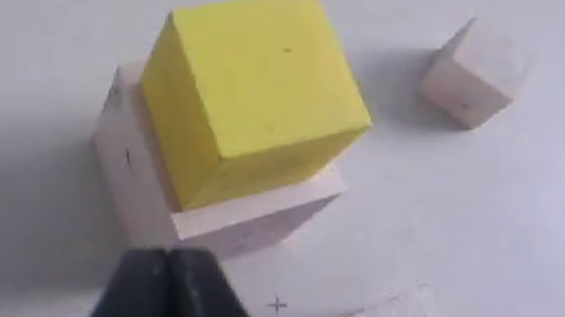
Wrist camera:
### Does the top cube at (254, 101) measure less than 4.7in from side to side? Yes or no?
yes

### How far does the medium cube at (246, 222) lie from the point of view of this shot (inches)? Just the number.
13.0

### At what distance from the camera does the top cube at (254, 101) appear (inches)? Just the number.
11.0

